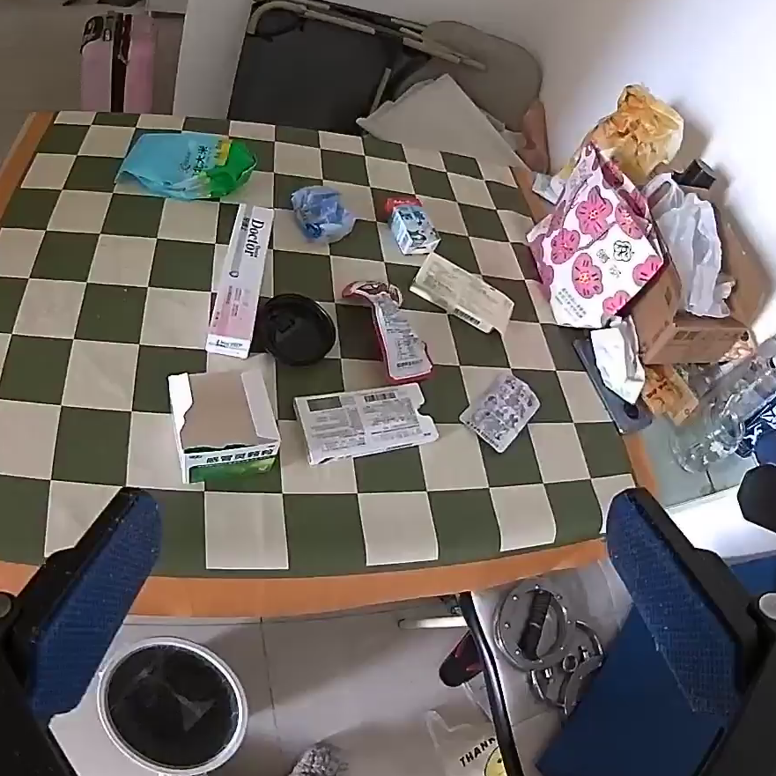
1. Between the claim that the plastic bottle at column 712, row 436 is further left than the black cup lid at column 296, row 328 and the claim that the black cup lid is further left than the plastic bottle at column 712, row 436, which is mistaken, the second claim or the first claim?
The first claim.
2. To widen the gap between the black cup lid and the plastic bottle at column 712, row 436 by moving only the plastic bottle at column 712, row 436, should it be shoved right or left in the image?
Right.
